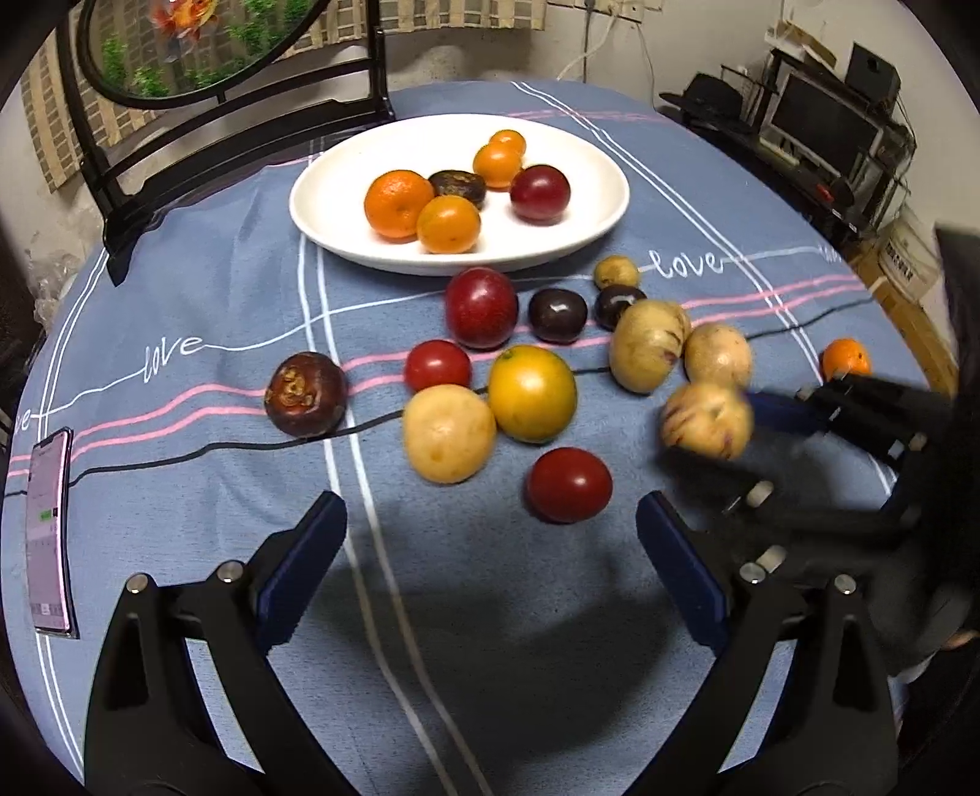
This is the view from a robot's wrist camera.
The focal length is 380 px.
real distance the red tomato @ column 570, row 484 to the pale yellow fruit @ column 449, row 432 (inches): 1.9
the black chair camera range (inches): 10.7
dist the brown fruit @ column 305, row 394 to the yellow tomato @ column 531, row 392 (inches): 3.9
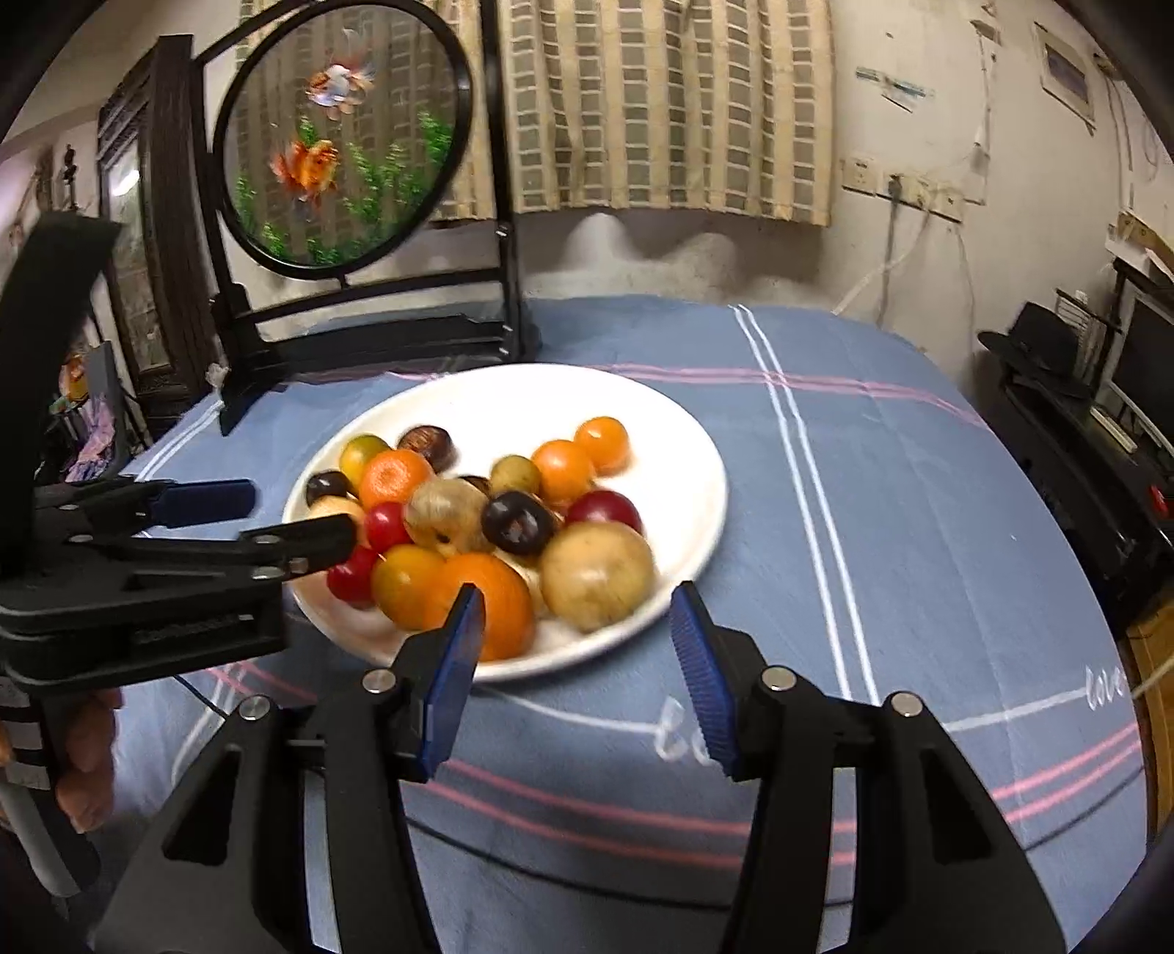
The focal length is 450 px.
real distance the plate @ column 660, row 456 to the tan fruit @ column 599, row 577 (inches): 5.2
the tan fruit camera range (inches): 6.3
